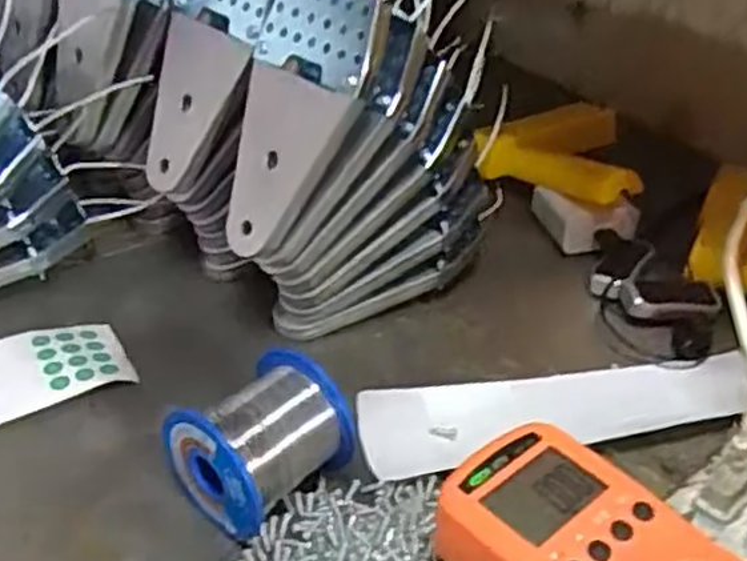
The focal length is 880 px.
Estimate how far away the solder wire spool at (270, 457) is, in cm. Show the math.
Opposite edges: (187, 496), (333, 380)
True size ~ 8.4 cm
Apparent size = sqrt((333 - 187)**2 + (496 - 380)**2) = 186 px
Distance from the camera = focal length * true size / apparent size = 880 * 8.4 / 186 = 39.7 cm
